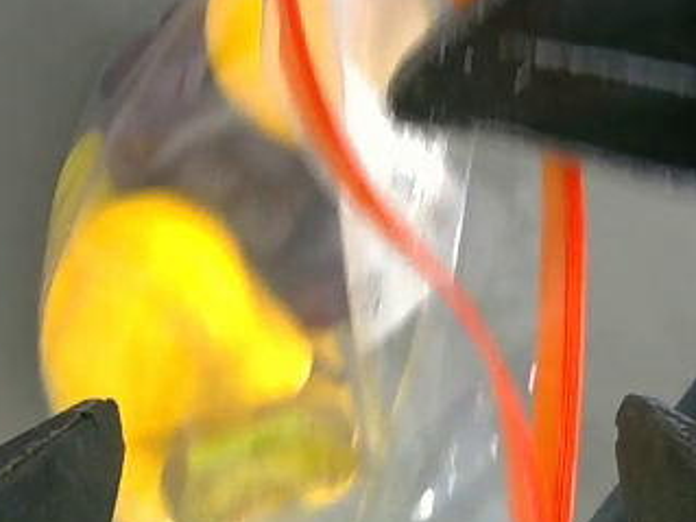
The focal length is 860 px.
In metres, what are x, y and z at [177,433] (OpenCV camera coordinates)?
(-0.049, 0.050, 0.244)

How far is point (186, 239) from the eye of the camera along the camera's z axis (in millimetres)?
238

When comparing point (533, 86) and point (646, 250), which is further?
point (646, 250)

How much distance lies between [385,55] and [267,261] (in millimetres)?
67

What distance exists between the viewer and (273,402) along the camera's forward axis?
0.239 m

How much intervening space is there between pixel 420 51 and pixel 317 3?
0.083ft

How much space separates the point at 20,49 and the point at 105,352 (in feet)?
0.549

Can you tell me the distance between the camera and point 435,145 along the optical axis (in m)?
0.213

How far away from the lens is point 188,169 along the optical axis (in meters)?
0.247

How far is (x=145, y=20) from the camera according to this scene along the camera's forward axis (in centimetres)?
37.1

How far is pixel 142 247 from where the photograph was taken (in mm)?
239

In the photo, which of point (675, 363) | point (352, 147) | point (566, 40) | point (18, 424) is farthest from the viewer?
point (675, 363)

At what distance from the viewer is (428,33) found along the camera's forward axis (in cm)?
19.6

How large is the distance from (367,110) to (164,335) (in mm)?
87

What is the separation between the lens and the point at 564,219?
0.657 ft

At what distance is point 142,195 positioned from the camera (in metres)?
0.249

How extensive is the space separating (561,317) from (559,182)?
32mm

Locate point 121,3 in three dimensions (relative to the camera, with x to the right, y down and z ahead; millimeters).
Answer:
(-96, -109, 369)

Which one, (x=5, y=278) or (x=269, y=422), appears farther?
(x=5, y=278)

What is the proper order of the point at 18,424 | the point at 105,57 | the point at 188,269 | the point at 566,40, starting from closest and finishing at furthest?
1. the point at 566,40
2. the point at 188,269
3. the point at 18,424
4. the point at 105,57

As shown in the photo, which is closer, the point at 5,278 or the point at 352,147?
the point at 352,147

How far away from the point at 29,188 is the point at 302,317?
16.5 centimetres

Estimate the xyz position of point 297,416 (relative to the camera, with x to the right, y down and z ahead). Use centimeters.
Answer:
(-1.4, 4.4, 23.8)
